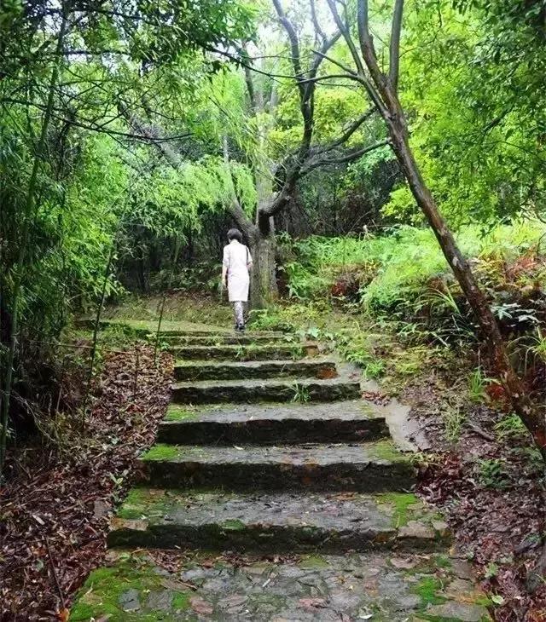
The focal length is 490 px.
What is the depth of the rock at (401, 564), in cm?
290.4
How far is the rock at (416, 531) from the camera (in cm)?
304.9
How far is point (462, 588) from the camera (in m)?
2.627
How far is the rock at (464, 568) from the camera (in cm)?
281.8
